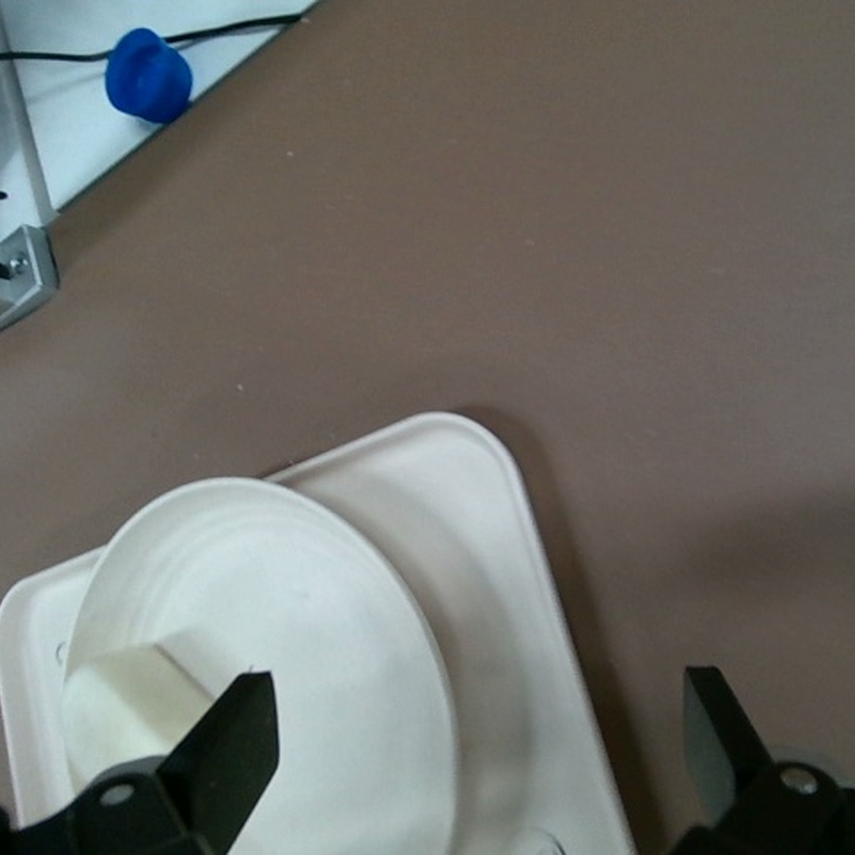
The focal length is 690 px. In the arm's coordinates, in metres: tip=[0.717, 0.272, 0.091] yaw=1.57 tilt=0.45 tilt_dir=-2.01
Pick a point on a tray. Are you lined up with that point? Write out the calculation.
Tray: pixel (503, 519)
Going straight down, the gripper lands at: (595, 611)
Error right in the picture ≈ -0.032 m
Error up in the picture ≈ 0.033 m
Picture right, in the arm's axes = (cos(yaw), sin(yaw)) = (cos(1.57), sin(1.57)) = (0.001, 1.000)
Picture up, in the arm's axes = (-sin(yaw), cos(yaw)) = (-1.000, 0.001)
Move = error right × picture right + error up × picture up = -0.032 × (0.001, 1.000) + 0.033 × (-1.000, 0.001) = (-0.033, -0.032) m
Target = tip + move = (0.717, 0.272) + (-0.033, -0.032) = (0.684, 0.240) m
Distance to move = √((-0.033)² + (-0.032)²) = 0.046 m
Lined up (within 0.02 m)? 0.046 ≥ 0.02, so no
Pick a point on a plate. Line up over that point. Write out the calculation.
Plate: pixel (291, 586)
Going straight down, the gripper lands at: (595, 611)
Error right in the picture ≈ -0.130 m
Error up in the picture ≈ 0.003 m
Picture right, in the arm's axes = (cos(yaw), sin(yaw)) = (cos(1.57), sin(1.57)) = (0.001, 1.000)
Picture up, in the arm's axes = (-sin(yaw), cos(yaw)) = (-1.000, 0.001)
Move = error right × picture right + error up × picture up = -0.130 × (0.001, 1.000) + 0.003 × (-1.000, 0.001) = (-0.003, -0.130) m
Target = tip + move = (0.717, 0.272) + (-0.003, -0.130) = (0.714, 0.142) m
Distance to move = √((-0.003)² + (-0.130)²) = 0.130 m
Lined up already (within 0.02 m)? 0.130 ≥ 0.02, so no
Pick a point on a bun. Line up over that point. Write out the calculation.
Bun: pixel (129, 692)
Going straight down, the gripper lands at: (595, 611)
Error right in the picture ≈ -0.195 m
Error up in the picture ≈ -0.040 m
Picture right, in the arm's axes = (cos(yaw), sin(yaw)) = (cos(1.57), sin(1.57)) = (0.001, 1.000)
Picture up, in the arm's axes = (-sin(yaw), cos(yaw)) = (-1.000, 0.001)
Move = error right × picture right + error up × picture up = -0.195 × (0.001, 1.000) + (-0.040) × (-1.000, 0.001) = (0.040, -0.195) m
Target = tip + move = (0.717, 0.272) + (0.040, -0.195) = (0.757, 0.077) m
Distance to move = √(0.040² + (-0.195)²) = 0.199 m
Lined up already (within 0.02 m)? 0.199 ≥ 0.02, so no
